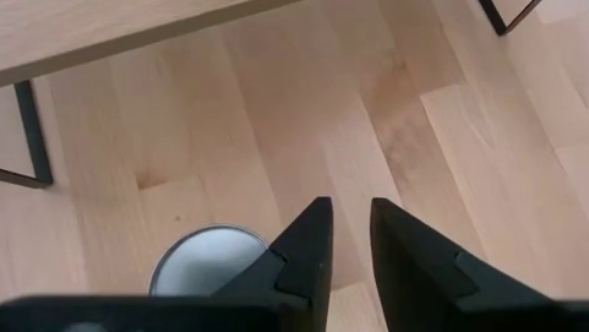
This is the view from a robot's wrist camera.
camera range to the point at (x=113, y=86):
32.0 cm
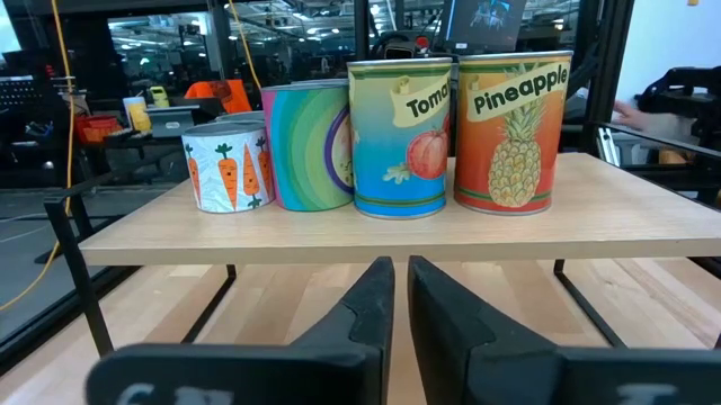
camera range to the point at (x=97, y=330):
25.4 cm
